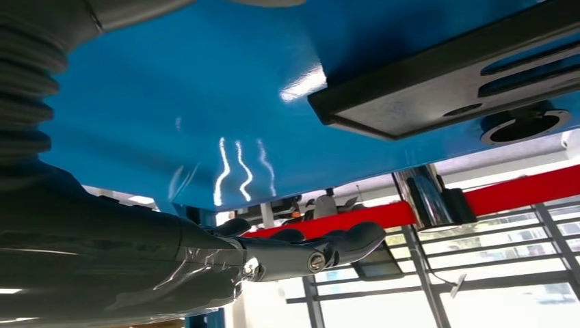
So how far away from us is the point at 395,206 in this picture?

Relative to the camera, the point at 395,206 sits at a depth of 0.636 metres.

